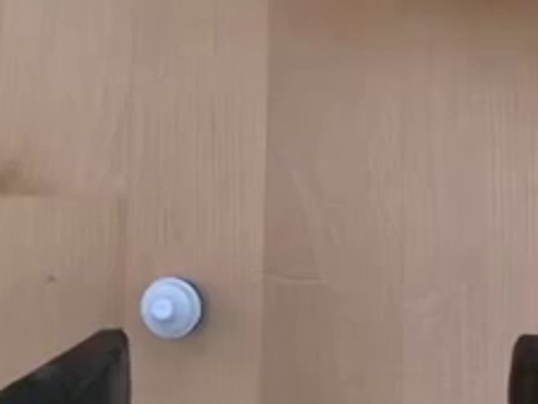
* **the small white-capped bottle at (x=173, y=302) width across (millimeters):** 17
* **camera range to the small white-capped bottle at (x=173, y=302) (millimeters):** 222
